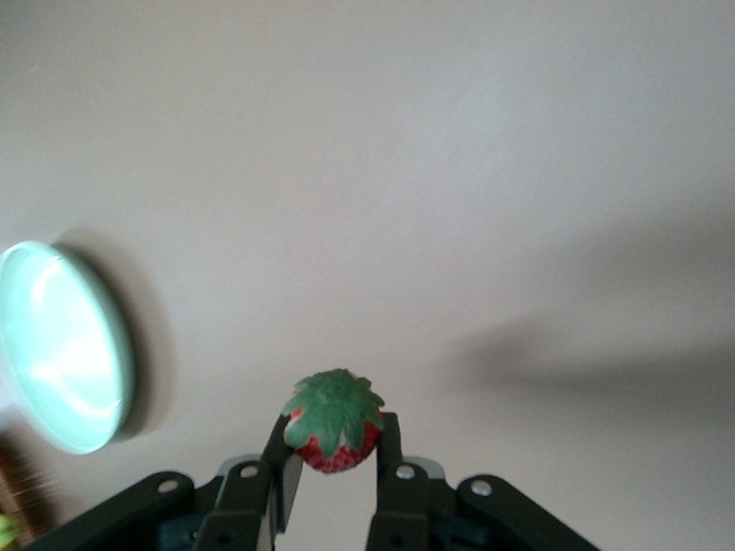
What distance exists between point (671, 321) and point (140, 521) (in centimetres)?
21.0

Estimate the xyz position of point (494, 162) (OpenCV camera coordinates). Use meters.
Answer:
(0.060, -0.056, 0.216)

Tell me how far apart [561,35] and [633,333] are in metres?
0.137

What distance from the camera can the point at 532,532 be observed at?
0.094 meters

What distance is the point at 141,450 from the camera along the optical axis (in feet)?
1.364

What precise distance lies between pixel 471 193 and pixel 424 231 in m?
0.032

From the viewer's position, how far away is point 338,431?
0.142 metres

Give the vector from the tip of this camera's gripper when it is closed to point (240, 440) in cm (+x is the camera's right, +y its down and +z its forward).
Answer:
(-9.0, 6.7, 18.0)

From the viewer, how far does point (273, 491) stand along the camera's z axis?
4.80 inches

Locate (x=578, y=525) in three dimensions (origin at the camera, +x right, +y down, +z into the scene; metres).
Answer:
(0.109, 0.130, 0.230)

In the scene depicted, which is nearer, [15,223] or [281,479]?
[281,479]

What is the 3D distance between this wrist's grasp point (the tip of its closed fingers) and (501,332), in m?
0.108

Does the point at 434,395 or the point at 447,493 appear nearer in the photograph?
the point at 447,493

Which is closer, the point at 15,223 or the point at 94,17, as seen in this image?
the point at 94,17

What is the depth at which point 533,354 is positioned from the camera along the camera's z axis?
0.225 metres

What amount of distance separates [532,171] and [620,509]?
172 mm

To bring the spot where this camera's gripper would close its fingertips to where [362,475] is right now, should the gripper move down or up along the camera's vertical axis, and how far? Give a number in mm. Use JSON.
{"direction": "down", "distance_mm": 72}

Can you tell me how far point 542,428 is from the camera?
0.230 m

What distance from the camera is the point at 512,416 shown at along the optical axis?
0.236m

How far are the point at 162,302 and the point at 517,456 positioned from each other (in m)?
0.285

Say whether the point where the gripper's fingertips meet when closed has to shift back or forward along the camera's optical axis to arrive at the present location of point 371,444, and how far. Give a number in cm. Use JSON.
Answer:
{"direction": "back", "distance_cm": 2.0}

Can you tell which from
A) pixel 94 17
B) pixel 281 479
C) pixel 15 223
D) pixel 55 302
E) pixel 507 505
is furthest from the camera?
pixel 15 223

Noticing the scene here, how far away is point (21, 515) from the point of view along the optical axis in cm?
55.0

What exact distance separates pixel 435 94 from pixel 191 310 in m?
0.240

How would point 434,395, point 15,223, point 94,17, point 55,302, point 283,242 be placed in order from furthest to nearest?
point 15,223
point 55,302
point 94,17
point 283,242
point 434,395

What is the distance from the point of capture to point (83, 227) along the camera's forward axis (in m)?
0.392

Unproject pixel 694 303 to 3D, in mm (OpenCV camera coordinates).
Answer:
(138, 11, 188)
